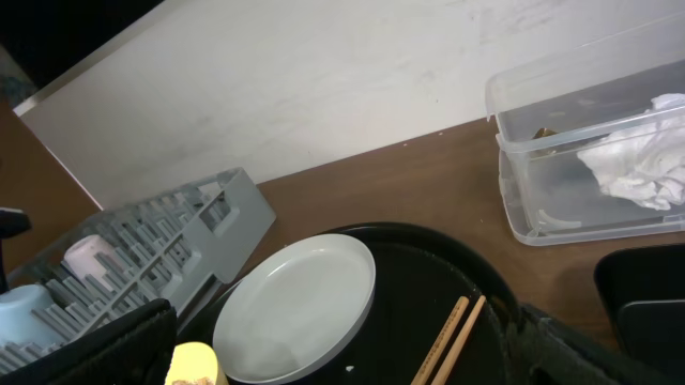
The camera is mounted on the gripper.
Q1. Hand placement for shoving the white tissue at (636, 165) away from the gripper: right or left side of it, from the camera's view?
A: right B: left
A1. B

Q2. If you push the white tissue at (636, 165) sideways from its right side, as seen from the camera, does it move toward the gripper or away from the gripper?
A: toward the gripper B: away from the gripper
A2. A

